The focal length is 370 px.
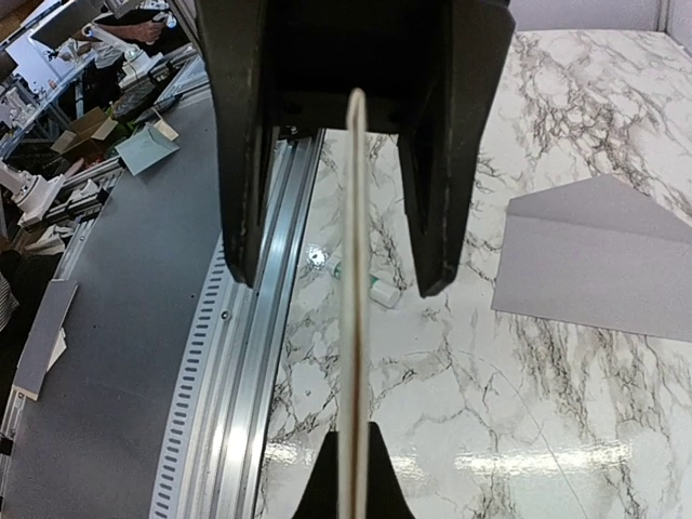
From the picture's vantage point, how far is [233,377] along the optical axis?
1.200 ft

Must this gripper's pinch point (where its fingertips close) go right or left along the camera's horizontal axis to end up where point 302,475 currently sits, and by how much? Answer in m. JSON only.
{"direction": "left", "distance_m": 0.032}

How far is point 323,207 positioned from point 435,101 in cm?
36.5

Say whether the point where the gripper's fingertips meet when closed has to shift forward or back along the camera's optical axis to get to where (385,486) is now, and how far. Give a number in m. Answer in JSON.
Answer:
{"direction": "back", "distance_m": 0.029}

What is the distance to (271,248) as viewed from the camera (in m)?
0.452

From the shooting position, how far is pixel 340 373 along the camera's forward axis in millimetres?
333

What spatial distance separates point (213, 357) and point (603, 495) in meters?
0.401

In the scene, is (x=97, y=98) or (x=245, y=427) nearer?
(x=245, y=427)

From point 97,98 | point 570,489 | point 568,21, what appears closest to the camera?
point 570,489

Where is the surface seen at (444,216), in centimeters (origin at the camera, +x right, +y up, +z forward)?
(2.4, 0.9, 8.1)

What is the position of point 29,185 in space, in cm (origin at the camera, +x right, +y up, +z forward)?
(-81.5, 19.1, 74.4)

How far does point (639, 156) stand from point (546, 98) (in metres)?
0.162

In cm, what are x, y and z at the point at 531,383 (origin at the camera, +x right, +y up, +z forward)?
(16.2, -10.5, 27.1)

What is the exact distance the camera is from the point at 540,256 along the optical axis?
0.328 metres

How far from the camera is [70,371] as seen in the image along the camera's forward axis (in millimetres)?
454

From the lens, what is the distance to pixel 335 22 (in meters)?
0.095

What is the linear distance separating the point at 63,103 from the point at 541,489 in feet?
12.851

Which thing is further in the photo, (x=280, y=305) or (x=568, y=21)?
(x=568, y=21)

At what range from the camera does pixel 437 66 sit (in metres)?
0.090

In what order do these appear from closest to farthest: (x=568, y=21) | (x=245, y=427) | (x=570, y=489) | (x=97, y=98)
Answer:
(x=570, y=489), (x=245, y=427), (x=568, y=21), (x=97, y=98)

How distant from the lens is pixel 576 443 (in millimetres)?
229

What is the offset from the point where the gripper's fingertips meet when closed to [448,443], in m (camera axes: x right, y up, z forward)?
(0.089, -0.098, 0.174)

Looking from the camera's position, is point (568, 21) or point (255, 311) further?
point (568, 21)

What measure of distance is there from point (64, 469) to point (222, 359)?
311 mm

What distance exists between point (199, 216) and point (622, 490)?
0.601 metres

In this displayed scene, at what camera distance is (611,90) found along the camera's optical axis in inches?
16.40

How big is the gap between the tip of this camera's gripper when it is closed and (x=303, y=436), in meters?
0.243
